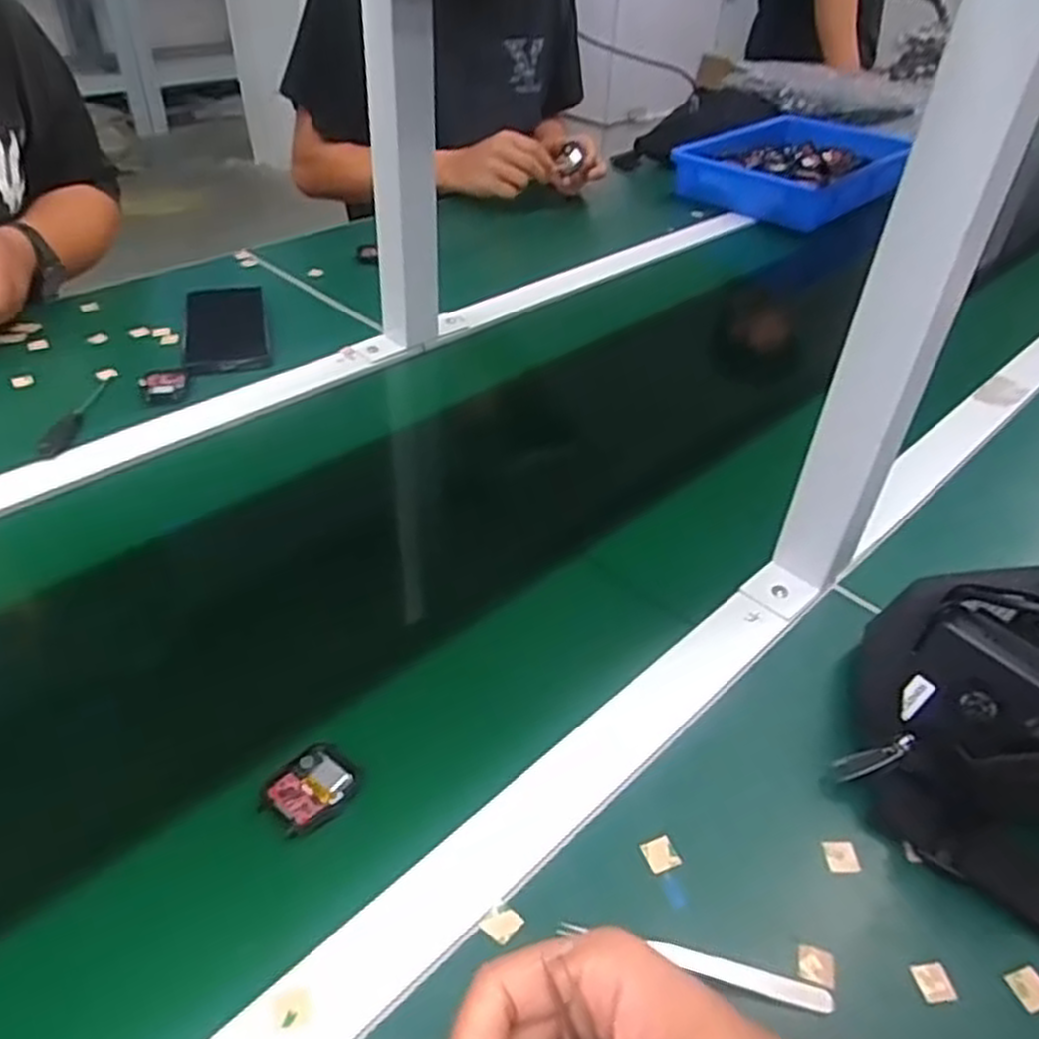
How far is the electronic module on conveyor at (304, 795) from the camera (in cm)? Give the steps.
Edge pixels: (278, 818), (344, 757)
Physical size parallel to the image plane ≈ 4.6 cm
Size in pixels = √((344 − 278)² + (818 − 757)²) = 90 px
Focal length ≈ 790 px
Depth = focal length × physical size ÷ size in pixels = 790 × 4.6 ÷ 90 = 40.4 cm
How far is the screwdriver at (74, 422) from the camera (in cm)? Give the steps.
Edge pixels: (116, 374), (41, 458)
Physical size parallel to the image plane ≈ 9.2 cm
Size in pixels = √((116 − 41)² + (458 − 374)²) = 113 px
Depth = focal length × physical size ÷ size in pixels = 790 × 9.2 ÷ 113 = 64.3 cm
